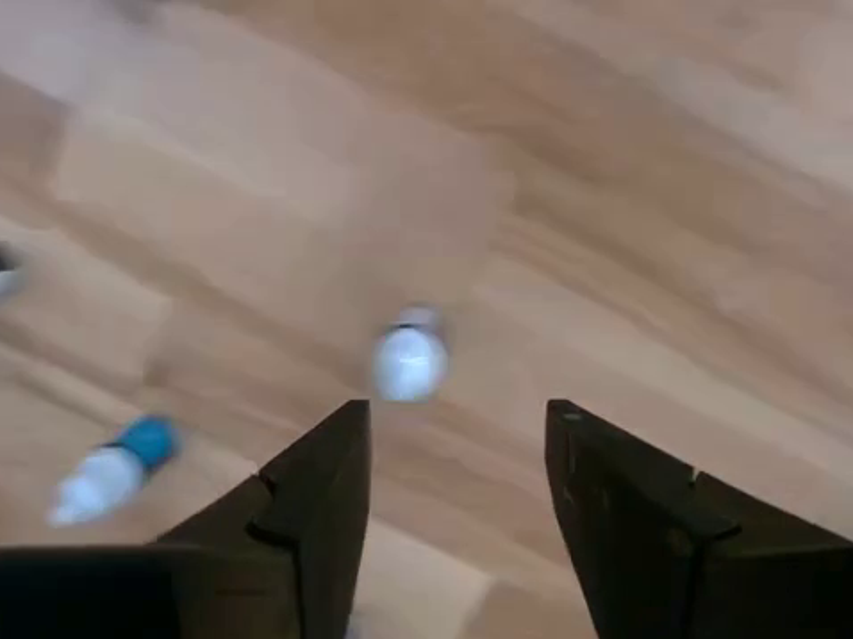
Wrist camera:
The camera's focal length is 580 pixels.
- Would a 3 centimeters advance of the gripper leave its fingertips short of the spot where they're even with the small bottle at pixel (120, 464)?
- yes
- Which direction in the image, down or up, should the small bottle at pixel (120, 464) be moved toward the tiny white-capped bottle at pixel (409, 363)?
- up
- Which way — left or right — should the gripper slide to avoid the tiny white-capped bottle at pixel (409, 363)?
- right
- Along the horizontal axis of the image, is the small bottle at pixel (120, 464) left or right of the tiny white-capped bottle at pixel (409, 363)?
- left
